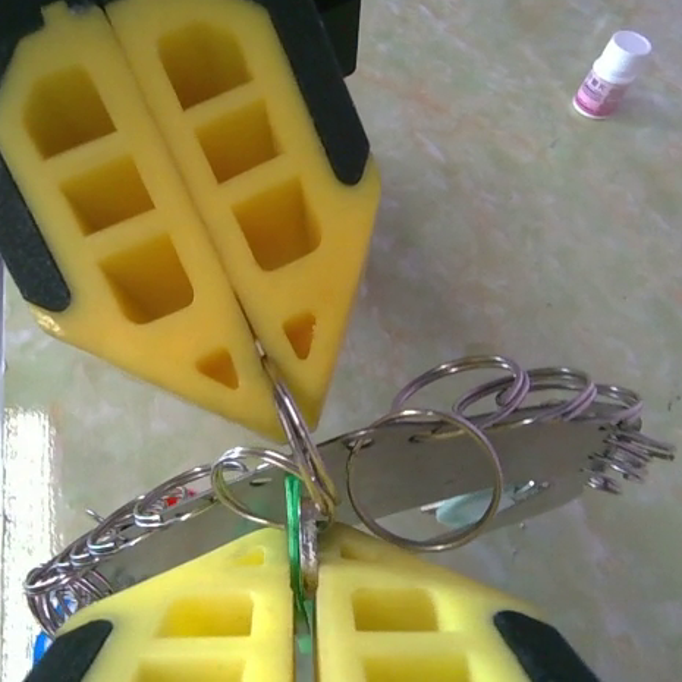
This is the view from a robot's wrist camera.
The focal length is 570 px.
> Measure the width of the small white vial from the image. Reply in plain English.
Just about 26 millimeters.
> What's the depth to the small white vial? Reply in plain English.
Estimated at 391 millimeters.
